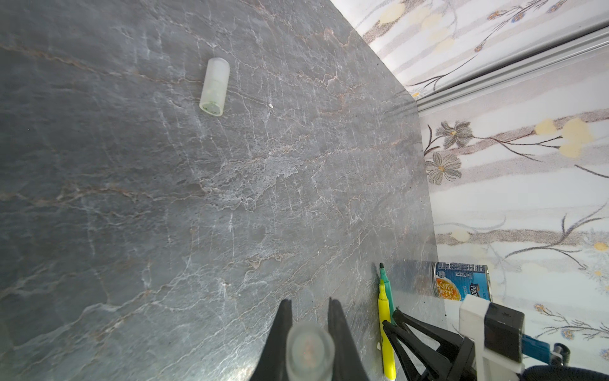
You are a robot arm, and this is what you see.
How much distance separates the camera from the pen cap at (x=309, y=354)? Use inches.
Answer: Somewhere near 2.5 in.
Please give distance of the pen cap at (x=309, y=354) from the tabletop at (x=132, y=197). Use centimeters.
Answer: Estimated: 11.8 cm.
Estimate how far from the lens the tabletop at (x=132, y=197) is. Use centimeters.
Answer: Looks like 11.6 cm.
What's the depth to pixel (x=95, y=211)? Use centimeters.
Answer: Around 10.5 cm.
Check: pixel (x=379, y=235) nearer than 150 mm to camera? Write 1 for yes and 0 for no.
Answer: 0
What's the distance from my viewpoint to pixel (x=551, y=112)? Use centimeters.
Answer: Roughly 54.0 cm.
